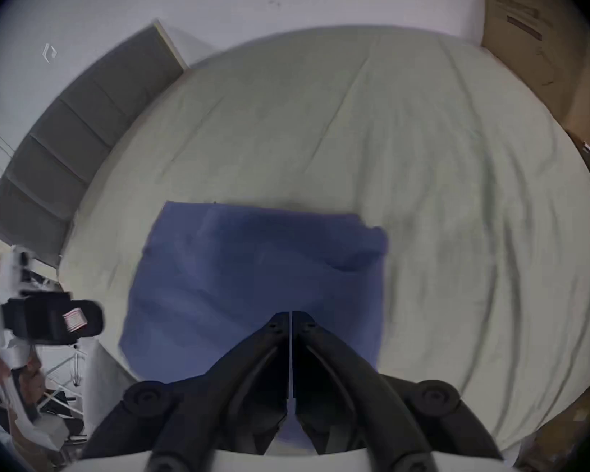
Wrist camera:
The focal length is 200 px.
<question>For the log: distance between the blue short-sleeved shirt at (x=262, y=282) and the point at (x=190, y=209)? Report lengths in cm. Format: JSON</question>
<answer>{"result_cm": 14.6}</answer>
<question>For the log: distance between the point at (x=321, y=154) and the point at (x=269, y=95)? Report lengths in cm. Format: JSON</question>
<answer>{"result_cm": 19.9}</answer>
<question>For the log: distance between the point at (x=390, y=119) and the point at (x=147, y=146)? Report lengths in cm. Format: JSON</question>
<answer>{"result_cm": 50.7}</answer>
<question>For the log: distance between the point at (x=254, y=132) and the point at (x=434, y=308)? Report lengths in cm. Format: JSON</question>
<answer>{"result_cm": 30.8}</answer>
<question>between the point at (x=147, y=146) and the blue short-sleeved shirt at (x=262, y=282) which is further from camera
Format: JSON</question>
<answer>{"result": "point at (x=147, y=146)"}</answer>
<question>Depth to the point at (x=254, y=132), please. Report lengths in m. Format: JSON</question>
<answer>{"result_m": 0.273}</answer>
